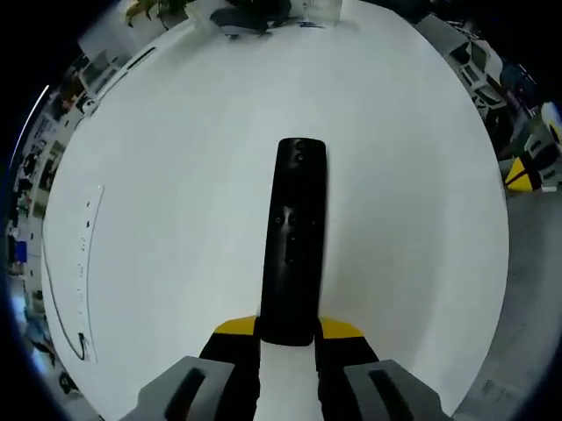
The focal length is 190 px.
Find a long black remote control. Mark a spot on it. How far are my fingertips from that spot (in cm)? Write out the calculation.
Where the fingertips would meet: pixel (286, 297), depth ~ 12.4 cm
Long black remote control: pixel (287, 322), depth ~ 10.7 cm
Ahead = object depth - fingertip depth = 10.7 - 12.4 = -1.7 cm
Right of the fingertips ~ 0.1 cm
Down from the fingertips ~ 1.0 cm
Straight-line distance = sqrt(ahead**2 + right**2 + down**2) = sqrt((-1.7)**2 + 0.1**2 + 1.0**2) = 2.0 cm
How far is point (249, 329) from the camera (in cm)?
8.7
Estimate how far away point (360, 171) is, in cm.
14.0
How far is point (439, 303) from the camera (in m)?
0.12
